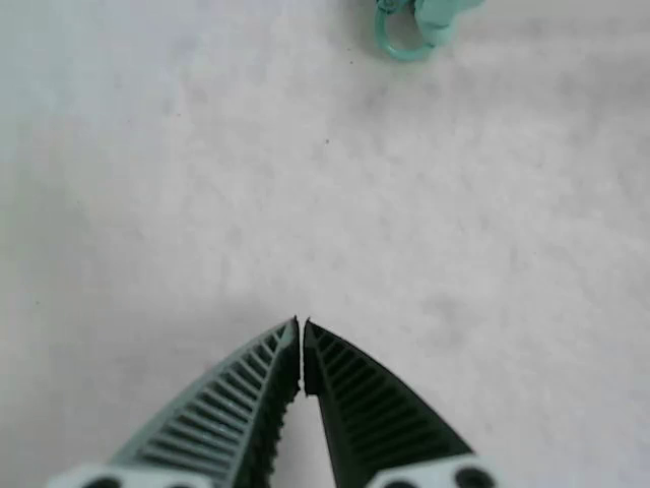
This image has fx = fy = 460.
the spot at (77, 271) z distance from camera: 20.3 cm
the spot at (13, 62) depth: 22.7 cm
direct distance the spot at (254, 239)–the spot at (194, 237): 2.7 cm
